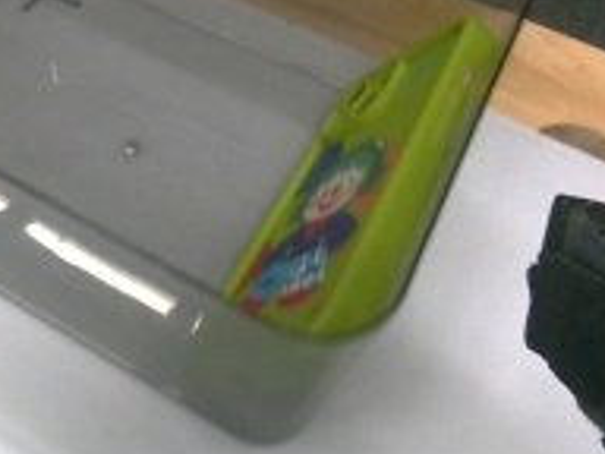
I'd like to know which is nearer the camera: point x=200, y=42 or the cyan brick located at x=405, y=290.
This photo doesn't show any cyan brick.
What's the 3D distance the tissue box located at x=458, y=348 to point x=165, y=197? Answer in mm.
I can't spot any tissue box.
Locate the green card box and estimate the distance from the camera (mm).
x=357, y=209, 215 mm
